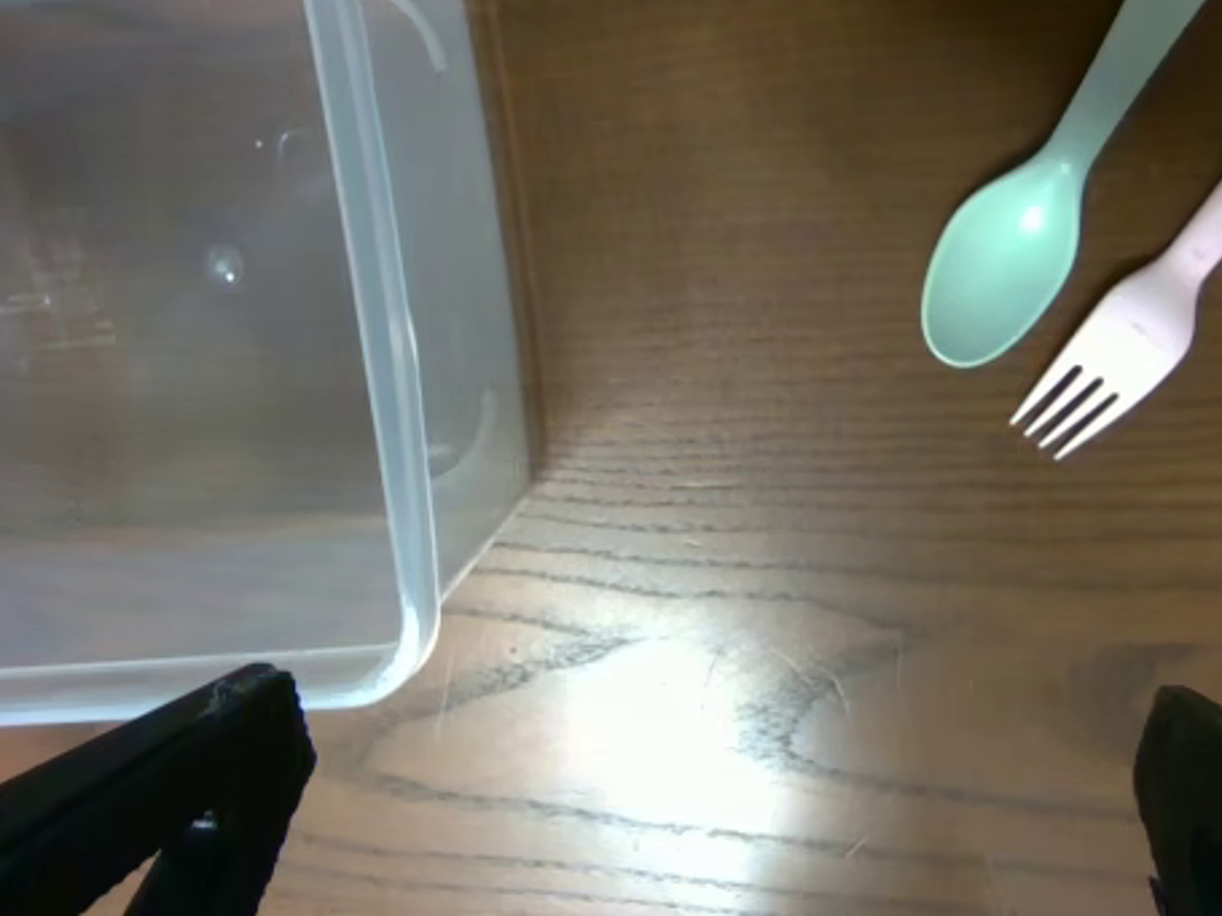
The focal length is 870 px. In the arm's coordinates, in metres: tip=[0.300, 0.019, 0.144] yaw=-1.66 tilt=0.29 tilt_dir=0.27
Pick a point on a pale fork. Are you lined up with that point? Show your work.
Pale fork: pixel (1201, 269)
Where the gripper would land: (769, 466)
Gap right in the picture: about 0.111 m
Gap up in the picture: about 0.055 m
Picture right, in the arm's axes = (cos(yaw), sin(yaw)) = (cos(-1.66), sin(-1.66)) = (-0.089, -0.996)
Picture up, in the arm's axes = (-sin(yaw), cos(yaw)) = (0.996, -0.089)
Move = gap right * picture right + gap up * picture up = 0.111 * (-0.089, -0.996) + 0.055 * (0.996, -0.089) = (0.045, -0.115) m
New position = tip + move = (0.300, 0.019) + (0.045, -0.115) = (0.345, -0.096) m
Length of the move = sqrt(0.045^2 + (-0.115)^2) = 0.123 m
Lined up (within 0.02 m)? 0.123 >= 0.02, so no
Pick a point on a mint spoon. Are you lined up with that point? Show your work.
Mint spoon: pixel (1013, 256)
Where the gripper would land: (769, 466)
Gap right in the picture: about 0.063 m
Gap up in the picture: about 0.058 m
Picture right, in the arm's axes = (cos(yaw), sin(yaw)) = (cos(-1.66), sin(-1.66)) = (-0.089, -0.996)
Picture up, in the arm's axes = (-sin(yaw), cos(yaw)) = (0.996, -0.089)
Move = gap right * picture right + gap up * picture up = 0.063 * (-0.089, -0.996) + 0.058 * (0.996, -0.089) = (0.052, -0.068) m
New position = tip + move = (0.300, 0.019) + (0.052, -0.068) = (0.352, -0.049) m
Length of the move = sqrt(0.052^2 + (-0.068)^2) = 0.086 m
Lined up (within 0.02 m)? 0.086 >= 0.02, so no
